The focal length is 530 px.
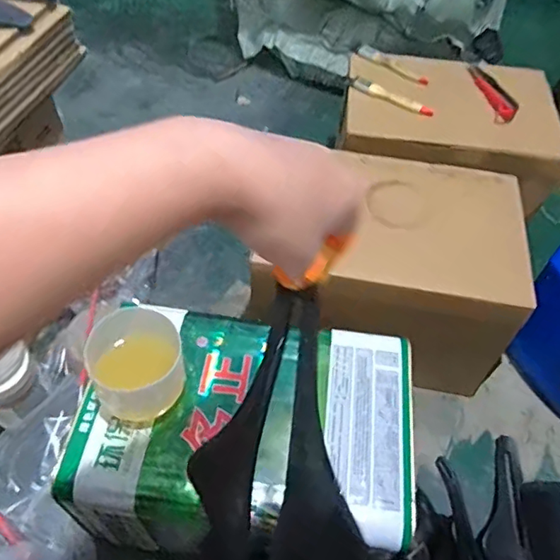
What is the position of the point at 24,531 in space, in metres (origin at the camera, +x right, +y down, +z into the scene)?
(-0.305, 0.300, 0.629)

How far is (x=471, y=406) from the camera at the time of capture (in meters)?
0.828

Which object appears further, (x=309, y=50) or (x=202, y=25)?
(x=202, y=25)

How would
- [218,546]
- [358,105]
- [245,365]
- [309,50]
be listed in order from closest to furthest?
[245,365] < [218,546] < [358,105] < [309,50]

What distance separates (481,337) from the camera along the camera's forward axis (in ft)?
2.260

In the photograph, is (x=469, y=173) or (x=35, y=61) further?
(x=469, y=173)

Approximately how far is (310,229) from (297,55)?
111.2 centimetres

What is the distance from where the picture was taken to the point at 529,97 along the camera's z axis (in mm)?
866

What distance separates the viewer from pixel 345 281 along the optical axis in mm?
683

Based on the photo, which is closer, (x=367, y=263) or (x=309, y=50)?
(x=367, y=263)

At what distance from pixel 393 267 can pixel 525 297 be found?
0.527 feet

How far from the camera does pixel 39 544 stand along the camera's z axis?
0.626 m

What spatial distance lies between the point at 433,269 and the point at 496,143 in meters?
0.284

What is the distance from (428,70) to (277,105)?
1.562 ft

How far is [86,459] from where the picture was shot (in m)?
0.522

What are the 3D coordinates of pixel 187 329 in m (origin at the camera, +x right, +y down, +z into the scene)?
(-0.108, 0.057, 0.615)

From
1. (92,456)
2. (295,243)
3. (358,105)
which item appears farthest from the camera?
(358,105)

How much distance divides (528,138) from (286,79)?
2.261 ft

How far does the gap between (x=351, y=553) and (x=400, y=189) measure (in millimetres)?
478

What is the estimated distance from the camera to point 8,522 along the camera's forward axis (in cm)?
63.1

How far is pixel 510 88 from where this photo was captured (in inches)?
34.62

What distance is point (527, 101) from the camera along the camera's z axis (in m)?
0.859

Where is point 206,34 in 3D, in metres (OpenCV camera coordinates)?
(-0.210, -0.705, 1.514)
